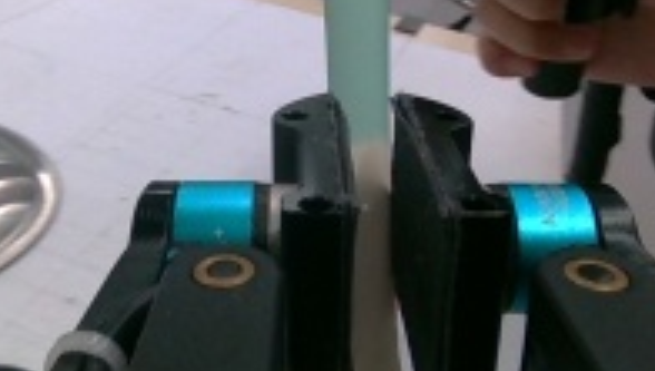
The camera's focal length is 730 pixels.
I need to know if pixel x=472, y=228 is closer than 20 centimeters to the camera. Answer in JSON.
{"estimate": true}
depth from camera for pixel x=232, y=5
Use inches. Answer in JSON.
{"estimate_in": 22.5}
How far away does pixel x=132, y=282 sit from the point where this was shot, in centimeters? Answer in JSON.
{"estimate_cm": 7.4}
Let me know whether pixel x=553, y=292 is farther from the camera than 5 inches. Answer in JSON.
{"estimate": false}
